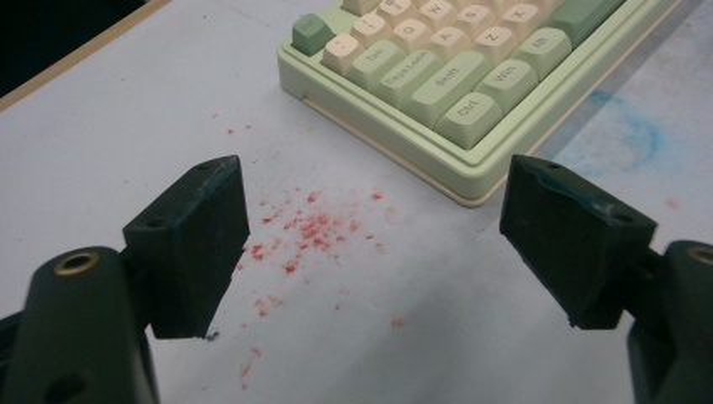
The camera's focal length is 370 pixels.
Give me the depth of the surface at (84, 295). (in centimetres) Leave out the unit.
6.2
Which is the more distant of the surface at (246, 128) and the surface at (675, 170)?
surface at (246, 128)
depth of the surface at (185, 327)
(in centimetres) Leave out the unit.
7.7
